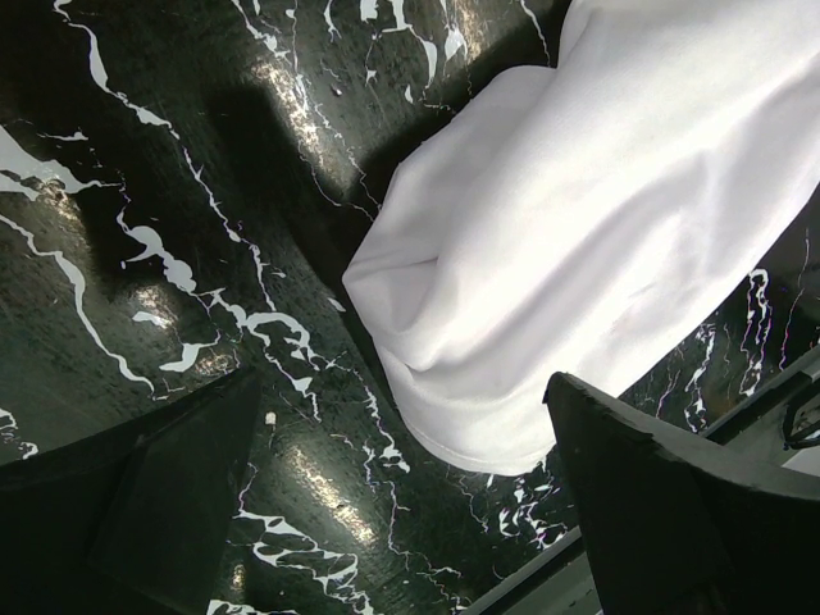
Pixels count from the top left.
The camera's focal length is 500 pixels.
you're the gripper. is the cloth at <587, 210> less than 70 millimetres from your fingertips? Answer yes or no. no
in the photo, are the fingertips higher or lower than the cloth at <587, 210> lower
